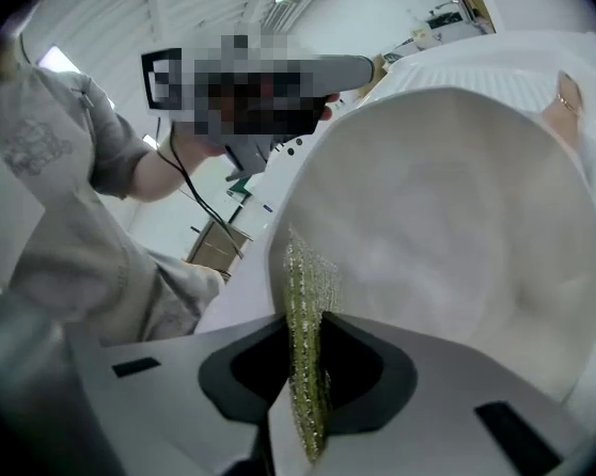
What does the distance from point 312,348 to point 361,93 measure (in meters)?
4.55

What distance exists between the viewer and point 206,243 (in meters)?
3.13

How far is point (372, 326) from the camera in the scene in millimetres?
76

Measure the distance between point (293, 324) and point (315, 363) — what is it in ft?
0.09

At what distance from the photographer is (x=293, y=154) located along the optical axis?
2402 millimetres

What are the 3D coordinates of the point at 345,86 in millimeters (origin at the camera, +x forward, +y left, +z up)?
(88, -33, 110)

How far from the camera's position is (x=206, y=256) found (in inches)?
123.73

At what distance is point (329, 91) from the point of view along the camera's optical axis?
0.300 feet

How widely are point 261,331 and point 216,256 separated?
3538 mm

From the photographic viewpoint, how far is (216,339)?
0.07 metres

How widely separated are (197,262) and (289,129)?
3.69 m

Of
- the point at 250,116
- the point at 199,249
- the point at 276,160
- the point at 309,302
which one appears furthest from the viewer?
the point at 199,249

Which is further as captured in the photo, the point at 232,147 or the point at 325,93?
the point at 232,147

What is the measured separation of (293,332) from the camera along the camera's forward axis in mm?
86

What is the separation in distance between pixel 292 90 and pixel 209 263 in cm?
361.9

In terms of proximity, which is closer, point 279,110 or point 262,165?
point 279,110

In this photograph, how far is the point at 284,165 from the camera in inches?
96.61

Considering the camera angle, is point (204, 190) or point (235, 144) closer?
point (235, 144)

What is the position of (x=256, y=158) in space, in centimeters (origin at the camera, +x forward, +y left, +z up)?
(15.9, 4.4, 8.4)

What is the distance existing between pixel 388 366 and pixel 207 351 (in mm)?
72

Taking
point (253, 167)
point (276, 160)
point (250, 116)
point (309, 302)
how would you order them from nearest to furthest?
1. point (309, 302)
2. point (250, 116)
3. point (253, 167)
4. point (276, 160)

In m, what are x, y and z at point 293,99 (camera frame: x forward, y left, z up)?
(0.111, 0.006, 0.116)

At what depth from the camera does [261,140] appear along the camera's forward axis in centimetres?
14.3
